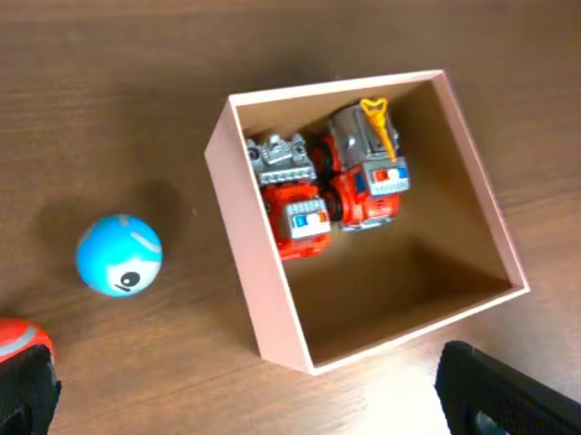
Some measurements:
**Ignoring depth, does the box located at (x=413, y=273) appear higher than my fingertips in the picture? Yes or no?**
yes

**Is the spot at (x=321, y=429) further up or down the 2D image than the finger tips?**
down

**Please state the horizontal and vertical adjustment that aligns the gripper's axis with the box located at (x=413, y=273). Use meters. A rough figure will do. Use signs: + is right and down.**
0.16, 0.14

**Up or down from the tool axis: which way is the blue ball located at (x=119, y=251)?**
down

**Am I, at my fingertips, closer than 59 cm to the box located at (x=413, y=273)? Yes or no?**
yes

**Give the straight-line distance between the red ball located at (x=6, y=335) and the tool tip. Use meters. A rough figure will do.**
0.22

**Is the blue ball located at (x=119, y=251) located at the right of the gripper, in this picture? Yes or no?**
no

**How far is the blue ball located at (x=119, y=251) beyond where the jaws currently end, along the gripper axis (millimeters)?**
164

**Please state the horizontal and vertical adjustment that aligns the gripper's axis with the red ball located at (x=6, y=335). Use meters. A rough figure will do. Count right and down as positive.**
-0.15, 0.10

